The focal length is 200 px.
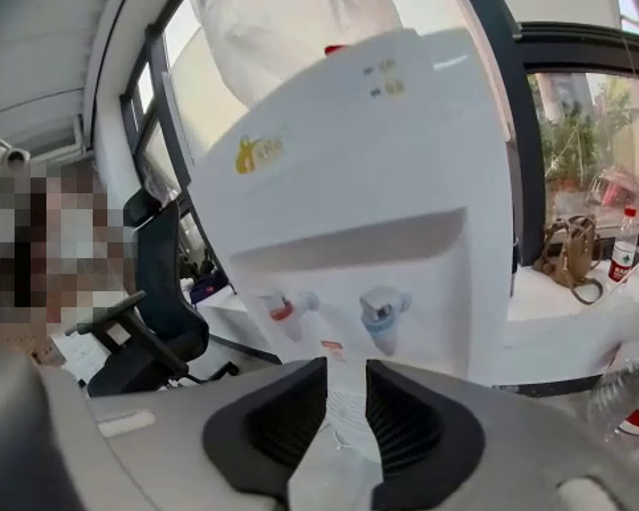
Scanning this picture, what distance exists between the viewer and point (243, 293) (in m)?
0.259

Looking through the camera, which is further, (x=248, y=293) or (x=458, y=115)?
(x=248, y=293)

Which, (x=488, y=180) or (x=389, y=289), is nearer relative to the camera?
(x=488, y=180)

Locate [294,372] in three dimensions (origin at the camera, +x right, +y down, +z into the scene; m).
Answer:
(-0.012, 0.052, 0.081)

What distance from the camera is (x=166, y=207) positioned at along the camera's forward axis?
0.815 m

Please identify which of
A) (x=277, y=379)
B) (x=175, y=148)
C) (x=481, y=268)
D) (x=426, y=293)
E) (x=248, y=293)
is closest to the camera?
(x=277, y=379)

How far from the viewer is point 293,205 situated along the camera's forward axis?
146 mm

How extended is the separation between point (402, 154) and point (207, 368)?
1.770 meters

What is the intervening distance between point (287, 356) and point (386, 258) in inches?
9.45

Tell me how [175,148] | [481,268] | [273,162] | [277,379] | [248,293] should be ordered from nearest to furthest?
[277,379] → [481,268] → [273,162] → [248,293] → [175,148]

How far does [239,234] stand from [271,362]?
113.4cm

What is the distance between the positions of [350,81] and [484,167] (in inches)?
3.33

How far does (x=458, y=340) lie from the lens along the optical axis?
152 mm

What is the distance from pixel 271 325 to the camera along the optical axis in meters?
0.266

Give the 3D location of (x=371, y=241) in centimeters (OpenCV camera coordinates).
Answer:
(3.7, -1.0, 13.9)

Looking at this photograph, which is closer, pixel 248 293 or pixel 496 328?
pixel 496 328

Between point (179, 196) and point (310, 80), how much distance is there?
1618 mm

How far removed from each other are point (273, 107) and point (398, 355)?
0.878 feet

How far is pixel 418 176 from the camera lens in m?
0.096

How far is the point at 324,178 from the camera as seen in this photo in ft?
0.405

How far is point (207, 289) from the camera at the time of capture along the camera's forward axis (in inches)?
54.99

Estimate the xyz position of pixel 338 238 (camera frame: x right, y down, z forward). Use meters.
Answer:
(0.014, -0.012, 0.146)

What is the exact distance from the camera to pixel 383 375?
0.265 ft
